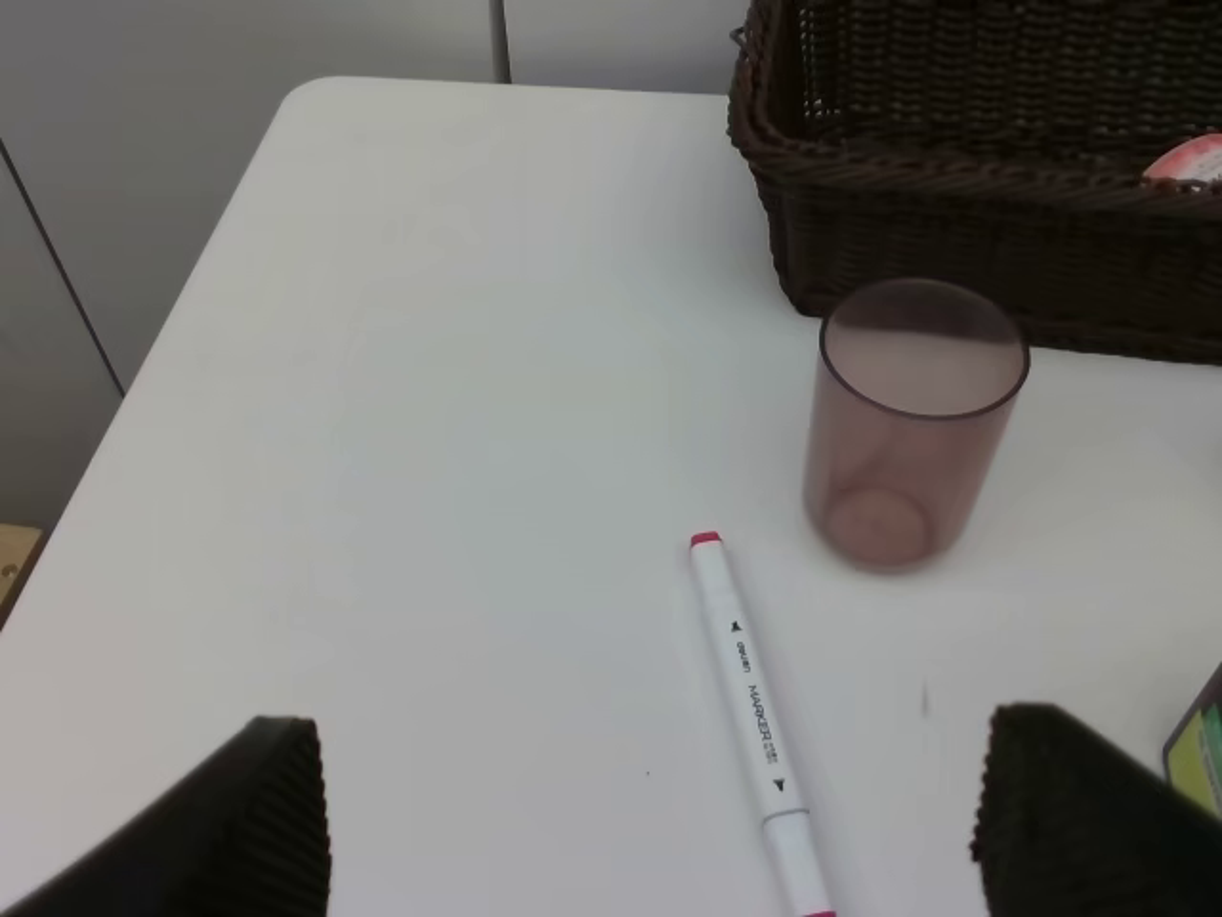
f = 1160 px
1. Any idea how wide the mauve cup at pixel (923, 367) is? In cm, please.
5.7 cm.
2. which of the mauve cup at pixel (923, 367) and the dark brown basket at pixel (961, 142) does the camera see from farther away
The dark brown basket.
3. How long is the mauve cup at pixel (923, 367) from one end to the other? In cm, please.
9.7 cm.
